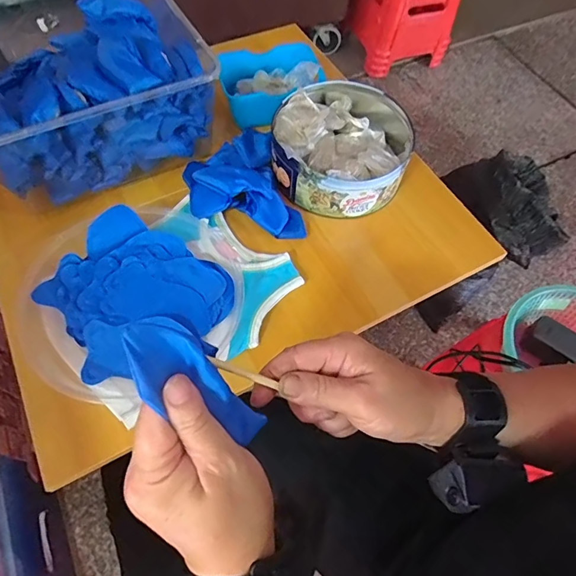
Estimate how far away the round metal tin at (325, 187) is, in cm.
59.1
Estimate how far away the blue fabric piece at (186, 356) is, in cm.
24.6
